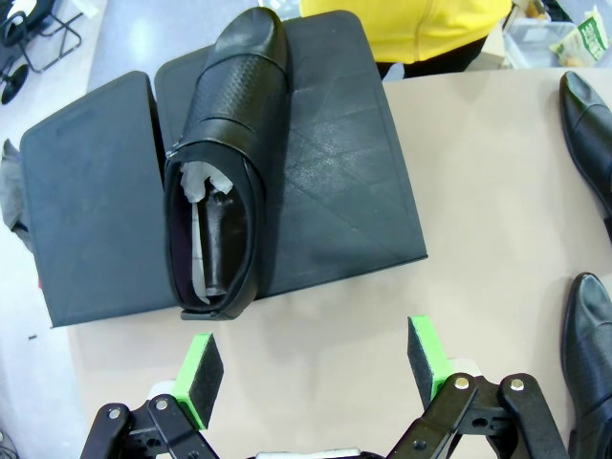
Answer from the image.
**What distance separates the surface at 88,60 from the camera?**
65.4 inches

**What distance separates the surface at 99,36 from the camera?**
67.2 inches

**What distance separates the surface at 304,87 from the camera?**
11.6 inches

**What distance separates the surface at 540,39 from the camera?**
51.3 inches

